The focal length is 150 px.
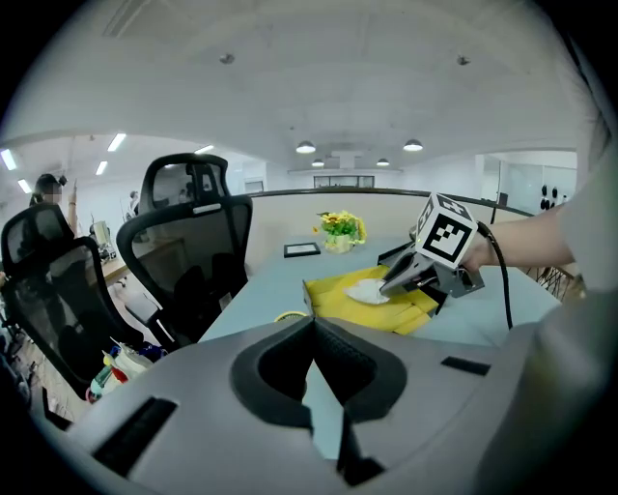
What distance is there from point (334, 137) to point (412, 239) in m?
5.626

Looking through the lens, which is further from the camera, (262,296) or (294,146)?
(294,146)

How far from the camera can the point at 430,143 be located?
3.540 m

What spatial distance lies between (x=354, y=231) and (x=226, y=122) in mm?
3612

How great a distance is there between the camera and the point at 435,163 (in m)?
4.024

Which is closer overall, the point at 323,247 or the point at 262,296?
the point at 262,296

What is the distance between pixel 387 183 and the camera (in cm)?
652.6

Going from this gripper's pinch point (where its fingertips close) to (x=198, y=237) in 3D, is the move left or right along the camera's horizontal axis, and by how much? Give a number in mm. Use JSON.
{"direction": "left", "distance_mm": 377}

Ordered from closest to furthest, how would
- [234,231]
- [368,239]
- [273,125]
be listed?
1. [234,231]
2. [368,239]
3. [273,125]

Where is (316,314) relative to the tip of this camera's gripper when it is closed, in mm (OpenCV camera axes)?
(4, 102, 199)

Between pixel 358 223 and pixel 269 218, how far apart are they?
518 mm

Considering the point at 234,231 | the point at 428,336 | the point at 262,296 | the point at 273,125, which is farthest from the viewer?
the point at 273,125

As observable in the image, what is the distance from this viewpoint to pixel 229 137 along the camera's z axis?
8.261ft

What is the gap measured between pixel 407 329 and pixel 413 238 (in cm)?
18.3

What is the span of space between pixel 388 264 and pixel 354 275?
0.101 m

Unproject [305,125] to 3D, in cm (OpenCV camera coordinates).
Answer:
(-16.2, -359.5, 359.9)

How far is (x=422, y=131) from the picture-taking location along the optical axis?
314.6 centimetres

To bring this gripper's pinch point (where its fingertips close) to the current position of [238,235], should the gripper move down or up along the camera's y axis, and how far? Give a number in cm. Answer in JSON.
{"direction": "up", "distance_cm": 10.0}

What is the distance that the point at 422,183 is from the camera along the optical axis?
4.810m

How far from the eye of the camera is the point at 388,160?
222.32 inches

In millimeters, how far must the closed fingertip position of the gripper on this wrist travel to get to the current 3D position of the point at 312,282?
251

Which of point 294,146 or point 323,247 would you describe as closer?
point 323,247

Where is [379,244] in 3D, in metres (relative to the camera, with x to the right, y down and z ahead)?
(0.351, -0.009, 0.701)

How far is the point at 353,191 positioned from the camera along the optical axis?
73.3 centimetres

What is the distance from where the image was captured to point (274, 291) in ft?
1.301

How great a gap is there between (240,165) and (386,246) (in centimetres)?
580.3

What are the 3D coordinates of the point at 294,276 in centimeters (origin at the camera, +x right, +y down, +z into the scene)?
(-5.5, 10.0, 46.1)
